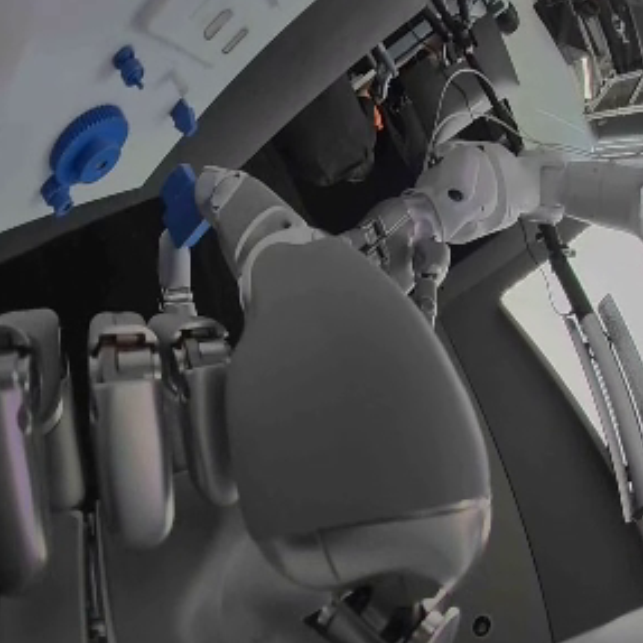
**Question:** Estimate the distance between the camera and the spot at pixel (267,84). Use centimetres.
**Answer:** around 36 centimeters

**Question:** How far does the camera sit from the spot at pixel (43,131) (centimetres)?
**Answer:** around 10 centimeters

**Question:** Of the spot at pixel (28,216) and the spot at pixel (88,211), which lies nearer to the camera?
**Answer:** the spot at pixel (28,216)

**Question:** Can you tell how far the spot at pixel (169,12) is from the camera (centimetres)?
**Answer:** around 11 centimeters

**Question:** What's the distance from my viewpoint to the spot at pixel (350,5) (centimetres)?
**Answer:** around 30 centimeters

**Question:** What distance is the spot at pixel (294,157) from the camera at (centimetres)?
**Answer:** around 141 centimeters

**Question:** I'd like to know the distance between the spot at pixel (169,12) and the spot at pixel (294,157). Use centimetres.
**Answer:** around 140 centimeters

